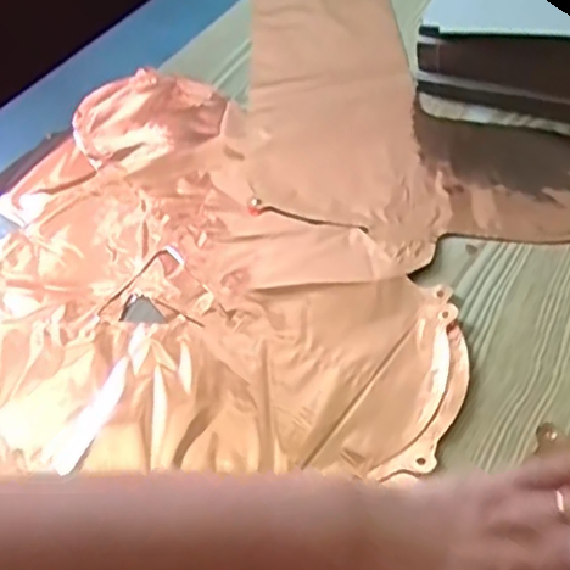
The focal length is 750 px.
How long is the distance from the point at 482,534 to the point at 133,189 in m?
0.345

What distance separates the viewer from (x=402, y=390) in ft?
1.281

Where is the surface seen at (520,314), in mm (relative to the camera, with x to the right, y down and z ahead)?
(134, 17, 421)

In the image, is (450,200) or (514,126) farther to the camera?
(514,126)

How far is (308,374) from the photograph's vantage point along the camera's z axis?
40.6 cm

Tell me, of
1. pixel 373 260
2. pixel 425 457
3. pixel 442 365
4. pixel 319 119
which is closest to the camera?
pixel 425 457

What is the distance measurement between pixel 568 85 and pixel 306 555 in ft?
1.394

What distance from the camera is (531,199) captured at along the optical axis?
49.3cm

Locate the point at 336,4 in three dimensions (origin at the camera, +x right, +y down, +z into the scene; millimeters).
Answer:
(50, -268, 719)

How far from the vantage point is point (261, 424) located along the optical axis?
1.251 ft

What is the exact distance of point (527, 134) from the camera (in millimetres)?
546

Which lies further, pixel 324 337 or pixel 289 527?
pixel 324 337

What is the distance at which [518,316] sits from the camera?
0.421 meters

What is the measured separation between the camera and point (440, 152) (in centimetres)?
53.5

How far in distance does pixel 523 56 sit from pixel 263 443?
361 mm

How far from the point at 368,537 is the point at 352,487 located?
0.020 m

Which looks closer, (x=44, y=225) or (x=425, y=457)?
(x=425, y=457)

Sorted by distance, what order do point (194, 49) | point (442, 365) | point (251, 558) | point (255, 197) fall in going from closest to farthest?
1. point (251, 558)
2. point (442, 365)
3. point (255, 197)
4. point (194, 49)

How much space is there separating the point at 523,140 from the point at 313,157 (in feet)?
0.501

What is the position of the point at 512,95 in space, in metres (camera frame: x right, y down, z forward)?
(0.174, -0.145, 0.570)

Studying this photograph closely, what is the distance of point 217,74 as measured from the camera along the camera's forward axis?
64.3 cm

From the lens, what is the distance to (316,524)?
0.273 m

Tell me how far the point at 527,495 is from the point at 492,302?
136 mm
